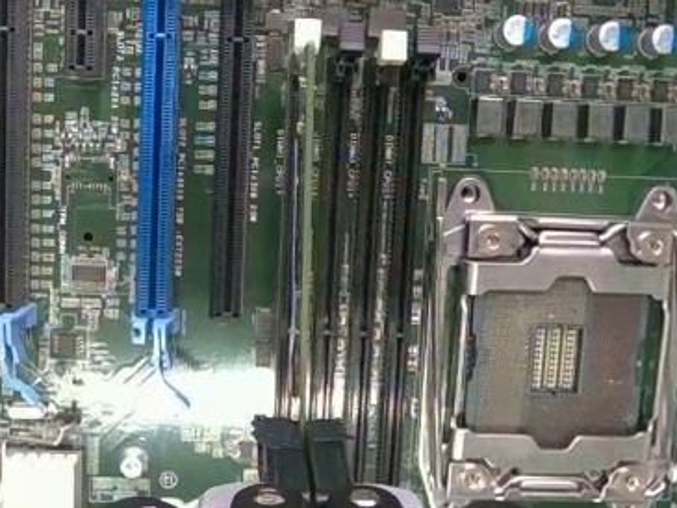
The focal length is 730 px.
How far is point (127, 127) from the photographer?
0.649ft

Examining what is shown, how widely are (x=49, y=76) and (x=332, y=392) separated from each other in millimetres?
120

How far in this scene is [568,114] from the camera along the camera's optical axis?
0.208m

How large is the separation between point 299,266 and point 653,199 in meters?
0.104

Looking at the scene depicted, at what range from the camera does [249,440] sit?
0.215 m

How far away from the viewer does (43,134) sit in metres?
0.195

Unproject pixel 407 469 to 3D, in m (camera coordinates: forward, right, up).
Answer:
(0.222, 0.020, -0.064)

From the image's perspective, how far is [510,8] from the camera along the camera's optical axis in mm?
206

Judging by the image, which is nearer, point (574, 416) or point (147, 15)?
point (147, 15)

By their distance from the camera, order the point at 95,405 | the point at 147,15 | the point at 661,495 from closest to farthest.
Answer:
the point at 147,15, the point at 95,405, the point at 661,495

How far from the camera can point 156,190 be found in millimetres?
195

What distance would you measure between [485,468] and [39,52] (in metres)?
0.173

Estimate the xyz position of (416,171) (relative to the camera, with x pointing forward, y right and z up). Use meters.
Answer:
(0.208, 0.022, 0.023)

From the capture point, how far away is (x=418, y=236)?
211 millimetres

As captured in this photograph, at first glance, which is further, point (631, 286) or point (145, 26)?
point (631, 286)

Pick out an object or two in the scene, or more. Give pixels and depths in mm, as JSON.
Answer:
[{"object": "processor socket", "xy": [553, 353], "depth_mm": 220}, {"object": "ram", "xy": [310, 225], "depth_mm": 207}]

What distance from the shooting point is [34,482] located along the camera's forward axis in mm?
202

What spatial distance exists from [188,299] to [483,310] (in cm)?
8.4
